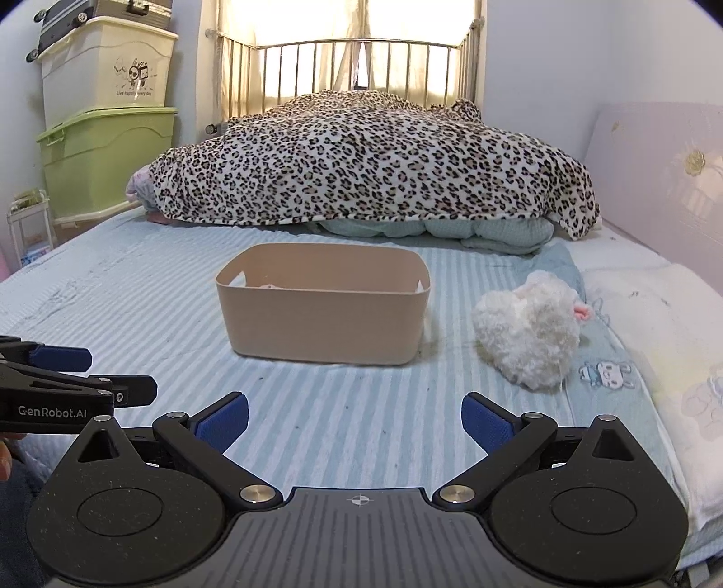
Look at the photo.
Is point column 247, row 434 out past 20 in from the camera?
no
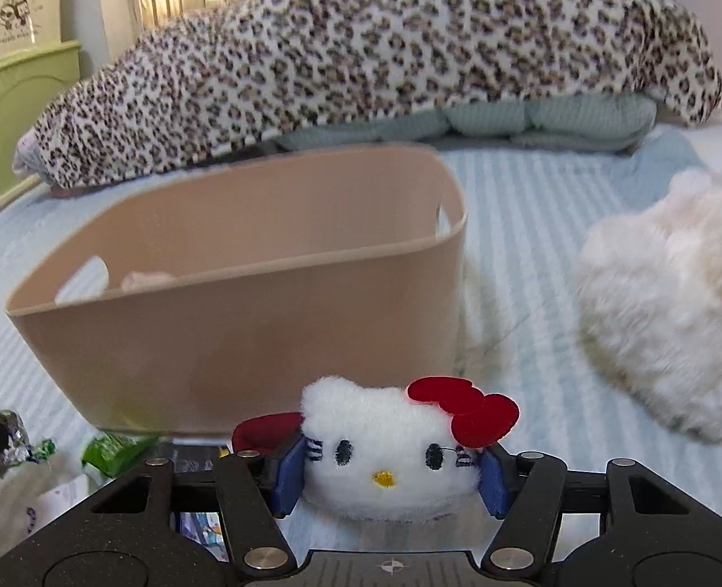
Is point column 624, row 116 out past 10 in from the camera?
yes
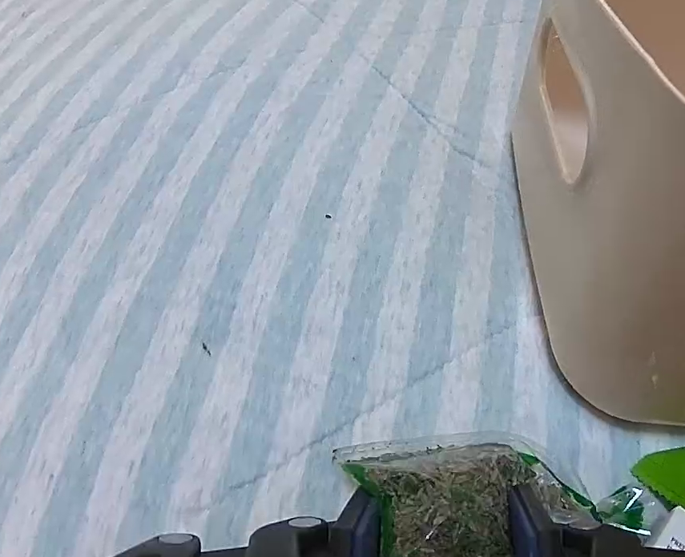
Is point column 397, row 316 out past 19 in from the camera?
no
